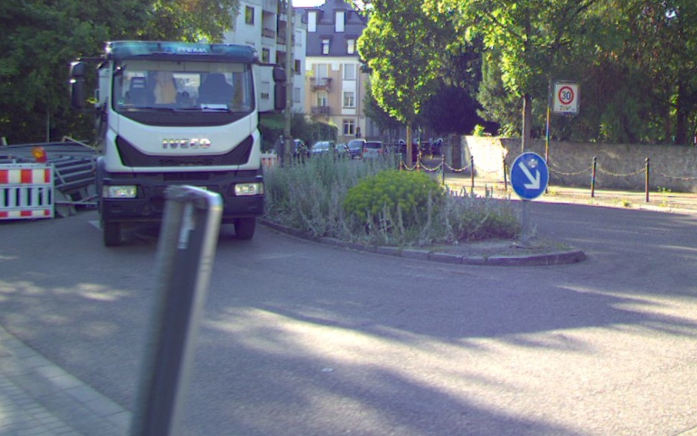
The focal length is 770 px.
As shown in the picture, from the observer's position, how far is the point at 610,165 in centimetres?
2359

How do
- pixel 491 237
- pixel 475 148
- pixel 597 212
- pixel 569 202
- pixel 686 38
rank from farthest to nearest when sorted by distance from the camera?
1. pixel 475 148
2. pixel 686 38
3. pixel 569 202
4. pixel 597 212
5. pixel 491 237

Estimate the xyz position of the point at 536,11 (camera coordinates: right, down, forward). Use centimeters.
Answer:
(579, -608, 2268)

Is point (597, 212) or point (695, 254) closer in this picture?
point (695, 254)

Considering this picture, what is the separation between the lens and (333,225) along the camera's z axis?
11869mm

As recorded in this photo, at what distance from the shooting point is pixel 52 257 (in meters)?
10.3

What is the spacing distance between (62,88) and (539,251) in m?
17.9

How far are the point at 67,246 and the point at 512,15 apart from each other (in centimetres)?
1585

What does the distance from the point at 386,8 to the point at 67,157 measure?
16.3 m

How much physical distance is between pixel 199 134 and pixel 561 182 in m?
16.9

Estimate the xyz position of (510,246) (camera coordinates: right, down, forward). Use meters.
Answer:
(2.05, 0.34, 9.61)

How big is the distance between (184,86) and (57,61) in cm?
1152

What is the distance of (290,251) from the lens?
34.3 feet

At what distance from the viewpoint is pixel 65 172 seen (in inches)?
651

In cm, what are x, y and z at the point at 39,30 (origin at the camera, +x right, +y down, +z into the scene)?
(-796, -467, 1994)

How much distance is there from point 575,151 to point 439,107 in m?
17.5

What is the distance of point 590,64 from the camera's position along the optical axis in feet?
80.8

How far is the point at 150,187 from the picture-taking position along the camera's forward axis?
10391 mm

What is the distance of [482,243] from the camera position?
32.8 feet

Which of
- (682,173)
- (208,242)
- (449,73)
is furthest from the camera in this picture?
(449,73)

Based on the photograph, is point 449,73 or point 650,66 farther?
point 449,73

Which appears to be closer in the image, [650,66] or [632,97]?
[632,97]

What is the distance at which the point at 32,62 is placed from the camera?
66.3 ft
